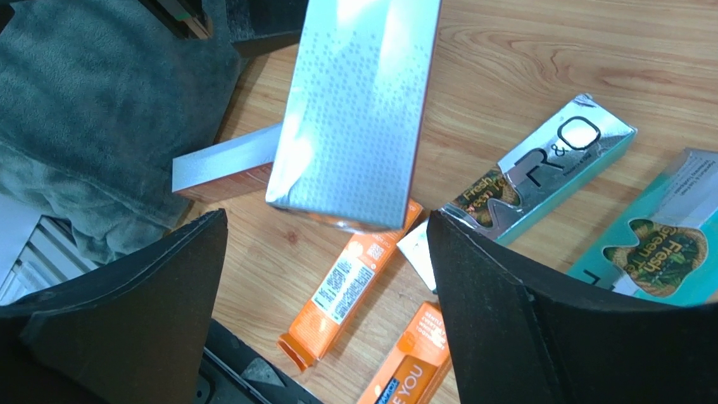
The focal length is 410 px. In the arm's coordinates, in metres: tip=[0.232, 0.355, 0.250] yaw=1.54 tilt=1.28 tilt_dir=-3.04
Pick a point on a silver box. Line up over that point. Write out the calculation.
Silver box: pixel (341, 174)
Spot straight below the gripper: (325, 224)
Error right in the image ≈ 0.021 m
Error up in the image ≈ 0.005 m
Image right, in the arm's axes = (cos(yaw), sin(yaw)) = (cos(1.54), sin(1.54)) = (0.031, 1.000)
Image up, in the arm's axes = (-sin(yaw), cos(yaw)) = (-1.000, 0.031)
Move = error right × image right + error up × image up = 0.021 × (0.031, 1.000) + 0.005 × (-1.000, 0.031) = (-0.004, 0.021) m
Target = tip + move = (0.232, 0.355) + (-0.004, 0.021) = (0.228, 0.376) m
Distance to move = √((-0.004)² + 0.021²) = 0.021 m
Already lined up (within 0.02 m)? 0.021 ≥ 0.02, so no
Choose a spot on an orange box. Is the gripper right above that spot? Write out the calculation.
Orange box: pixel (327, 312)
Spot straight below the gripper: (325, 224)
Error right in the image ≈ -0.094 m
Error up in the image ≈ -0.019 m
Image right, in the arm's axes = (cos(yaw), sin(yaw)) = (cos(1.54), sin(1.54)) = (0.031, 1.000)
Image up, in the arm's axes = (-sin(yaw), cos(yaw)) = (-1.000, 0.031)
Move = error right × image right + error up × image up = -0.094 × (0.031, 1.000) + (-0.019) × (-1.000, 0.031) = (0.016, -0.095) m
Target = tip + move = (0.232, 0.355) + (0.016, -0.095) = (0.248, 0.260) m
Distance to move = √(0.016² + (-0.095)²) = 0.096 m
Lined up (within 0.02 m)? 0.096 ≥ 0.02, so no
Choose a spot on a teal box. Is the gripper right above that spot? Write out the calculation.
Teal box: pixel (662, 256)
Spot straight below the gripper: (325, 224)
Error right in the image ≈ 0.144 m
Error up in the image ≈ 0.005 m, ignoring height (the point only appears below the landing spot because of the viewpoint)
Image right, in the arm's axes = (cos(yaw), sin(yaw)) = (cos(1.54), sin(1.54)) = (0.031, 1.000)
Image up, in the arm's axes = (-sin(yaw), cos(yaw)) = (-1.000, 0.031)
Move = error right × image right + error up × image up = 0.144 × (0.031, 1.000) + 0.005 × (-1.000, 0.031) = (-0.001, 0.144) m
Target = tip + move = (0.232, 0.355) + (-0.001, 0.144) = (0.231, 0.499) m
Distance to move = √((-0.001)² + 0.144²) = 0.144 m
Lined up (within 0.02 m)? 0.144 ≥ 0.02, so no
